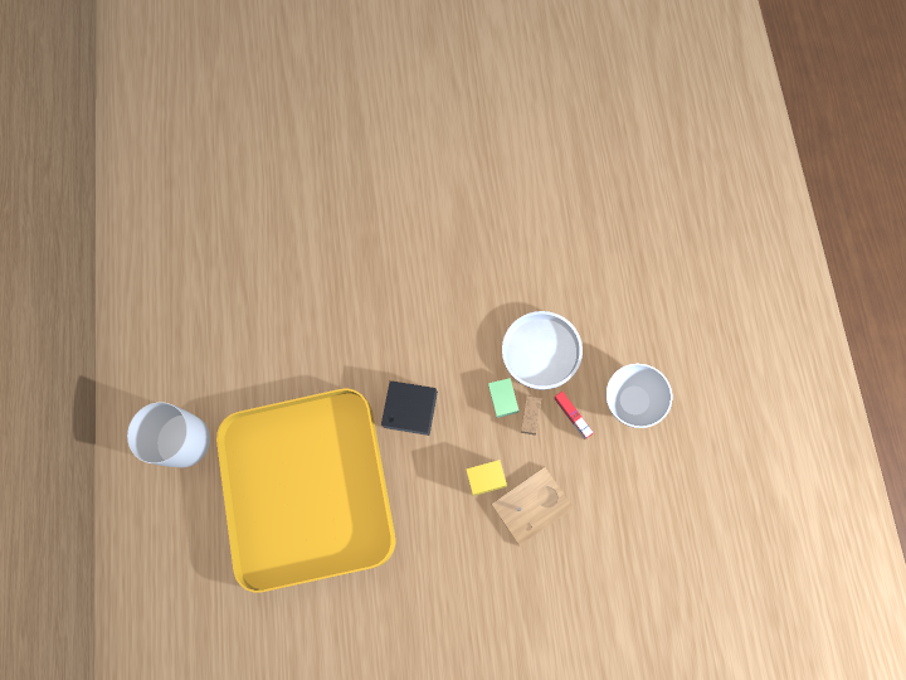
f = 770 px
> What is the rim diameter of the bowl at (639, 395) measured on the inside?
Roughly 8.8 cm.
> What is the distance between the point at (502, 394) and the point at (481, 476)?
Roughly 12.6 cm.
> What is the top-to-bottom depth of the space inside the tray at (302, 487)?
Roughly 2.5 cm.
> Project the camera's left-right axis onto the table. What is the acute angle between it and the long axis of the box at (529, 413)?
Roughly 80 degrees.
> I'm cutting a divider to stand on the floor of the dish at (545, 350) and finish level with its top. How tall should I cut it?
Roughly 1.6 cm.
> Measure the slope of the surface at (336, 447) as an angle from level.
Roughly 0 degrees.
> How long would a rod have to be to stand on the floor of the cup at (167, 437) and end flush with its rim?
Roughly 8.8 cm.
